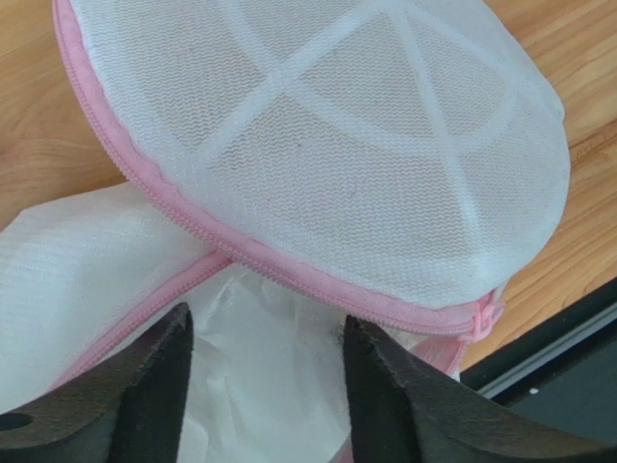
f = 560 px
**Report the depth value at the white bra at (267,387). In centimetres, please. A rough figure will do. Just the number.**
19

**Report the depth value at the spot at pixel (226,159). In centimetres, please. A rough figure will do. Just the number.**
12

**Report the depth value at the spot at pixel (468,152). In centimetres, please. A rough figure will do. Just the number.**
14

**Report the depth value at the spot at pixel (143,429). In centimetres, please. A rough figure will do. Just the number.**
9

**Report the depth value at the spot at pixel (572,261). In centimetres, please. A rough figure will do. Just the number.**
26

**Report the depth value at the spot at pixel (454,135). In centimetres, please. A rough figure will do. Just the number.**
14

